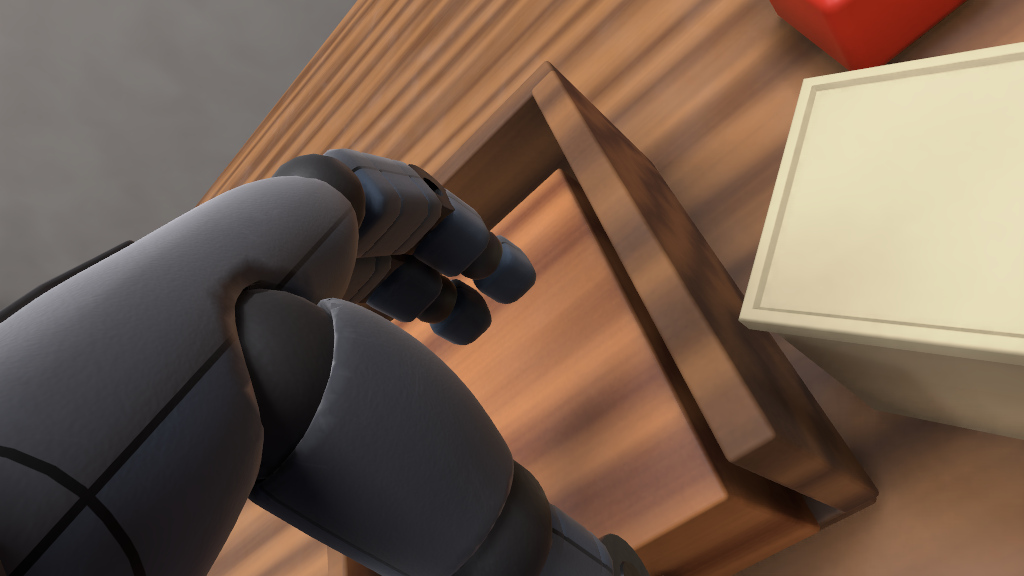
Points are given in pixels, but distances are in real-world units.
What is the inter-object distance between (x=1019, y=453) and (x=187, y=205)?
2555mm

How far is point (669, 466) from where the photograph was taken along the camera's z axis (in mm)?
200

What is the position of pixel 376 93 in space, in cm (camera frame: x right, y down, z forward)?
(-16.2, -23.3, 73.4)

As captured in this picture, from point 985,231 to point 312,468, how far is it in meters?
0.156

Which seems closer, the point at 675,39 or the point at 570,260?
the point at 570,260

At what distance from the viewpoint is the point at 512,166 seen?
1.114 feet

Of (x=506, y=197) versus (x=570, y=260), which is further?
(x=506, y=197)

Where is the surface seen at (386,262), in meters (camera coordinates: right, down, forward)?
(-0.031, -0.006, 0.152)

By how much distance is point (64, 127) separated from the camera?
78.87 inches

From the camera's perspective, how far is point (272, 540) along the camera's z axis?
0.518m

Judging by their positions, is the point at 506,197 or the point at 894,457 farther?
the point at 506,197

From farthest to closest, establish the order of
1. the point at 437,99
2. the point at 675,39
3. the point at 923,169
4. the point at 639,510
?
the point at 437,99 > the point at 675,39 > the point at 639,510 > the point at 923,169

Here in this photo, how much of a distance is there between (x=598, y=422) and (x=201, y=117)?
88.63 inches

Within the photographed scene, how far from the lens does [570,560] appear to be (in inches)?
3.67

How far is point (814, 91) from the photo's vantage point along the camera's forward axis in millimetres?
188

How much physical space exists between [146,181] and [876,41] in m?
2.443

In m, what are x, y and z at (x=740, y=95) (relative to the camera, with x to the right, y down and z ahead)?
(0.134, -0.113, 0.361)

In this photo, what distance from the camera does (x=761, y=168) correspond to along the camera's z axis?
33.2 cm

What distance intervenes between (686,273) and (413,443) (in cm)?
16.7

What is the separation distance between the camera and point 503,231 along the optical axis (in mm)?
307

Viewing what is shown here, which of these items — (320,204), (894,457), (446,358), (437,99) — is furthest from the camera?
(437,99)

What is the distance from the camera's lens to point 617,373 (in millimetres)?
228

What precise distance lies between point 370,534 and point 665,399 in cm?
15.3
